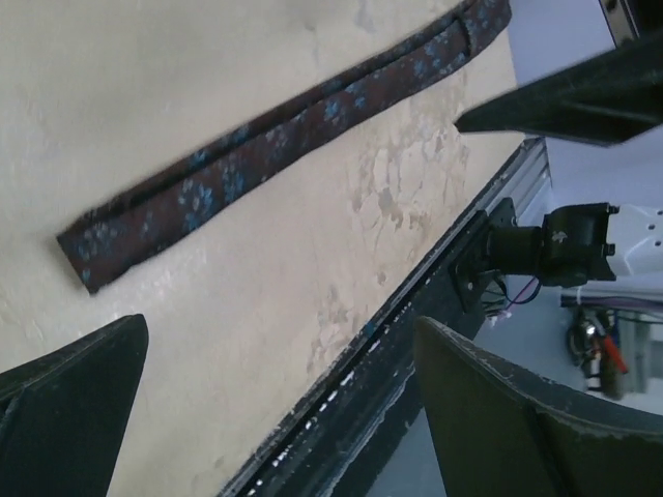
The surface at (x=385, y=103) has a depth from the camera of 42.3 centimetres.
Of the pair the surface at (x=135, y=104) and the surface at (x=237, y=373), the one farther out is the surface at (x=237, y=373).
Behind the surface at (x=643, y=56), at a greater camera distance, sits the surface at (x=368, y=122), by 25.9 centimetres.
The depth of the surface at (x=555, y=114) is 19.3 centimetres.
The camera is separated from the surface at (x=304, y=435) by 35.8 centimetres.
